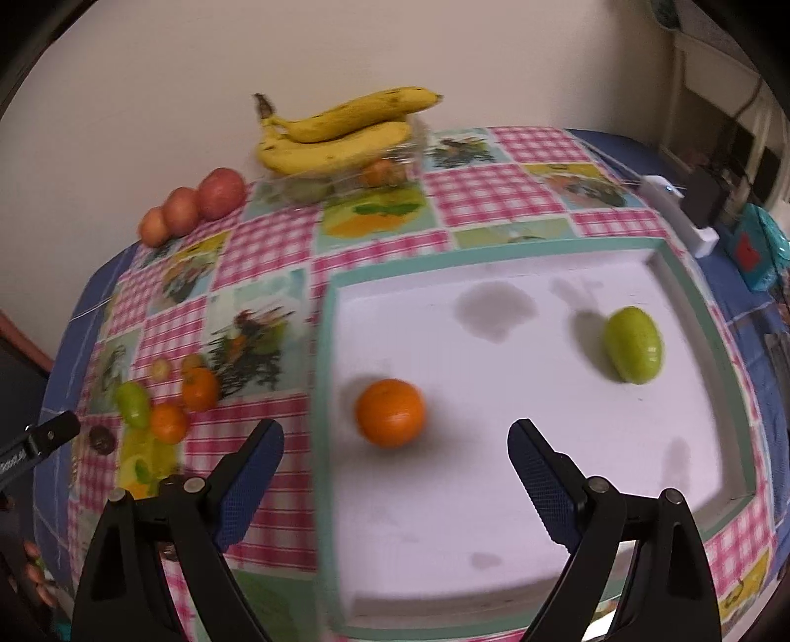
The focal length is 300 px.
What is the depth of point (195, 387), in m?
0.192
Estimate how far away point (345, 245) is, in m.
0.261
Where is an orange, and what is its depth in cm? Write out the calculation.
Position in the image: (390, 413)
Edges: (354, 414), (425, 414)
Size in the image = 425 - 354 = 71 px
Real size: about 3.8 cm
Depth = focal length * real size / size in the image = 300 * 3.8 / 71 = 16.1 cm
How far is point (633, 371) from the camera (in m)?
0.141
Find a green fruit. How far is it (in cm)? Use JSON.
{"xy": [633, 344], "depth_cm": 13.9}
